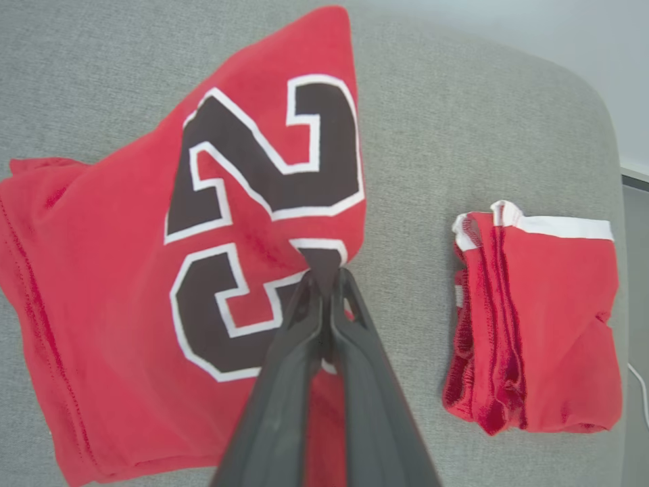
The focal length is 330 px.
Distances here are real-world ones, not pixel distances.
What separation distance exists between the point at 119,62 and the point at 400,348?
28.3 cm

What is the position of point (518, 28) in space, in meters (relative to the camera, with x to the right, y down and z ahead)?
(0.255, -0.284, 0.439)

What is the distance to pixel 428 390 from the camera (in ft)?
0.76

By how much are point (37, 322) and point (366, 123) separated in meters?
0.25

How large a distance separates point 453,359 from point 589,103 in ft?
1.06

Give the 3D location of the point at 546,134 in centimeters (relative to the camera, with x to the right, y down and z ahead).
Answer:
(21.2, -10.5, 31.3)

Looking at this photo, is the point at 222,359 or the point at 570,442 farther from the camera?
the point at 570,442

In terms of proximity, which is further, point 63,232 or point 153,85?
point 153,85

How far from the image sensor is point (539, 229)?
24.2cm

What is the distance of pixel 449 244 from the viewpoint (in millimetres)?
256

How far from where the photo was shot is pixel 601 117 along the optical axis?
34.7cm

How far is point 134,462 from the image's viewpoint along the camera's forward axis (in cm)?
18.0

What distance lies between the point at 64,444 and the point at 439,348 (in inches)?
9.57

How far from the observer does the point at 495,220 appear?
0.23 metres

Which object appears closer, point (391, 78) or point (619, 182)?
point (391, 78)

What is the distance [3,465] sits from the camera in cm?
18.6

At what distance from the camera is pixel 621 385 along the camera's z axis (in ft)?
0.77

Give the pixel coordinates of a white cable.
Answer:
(645, 407)
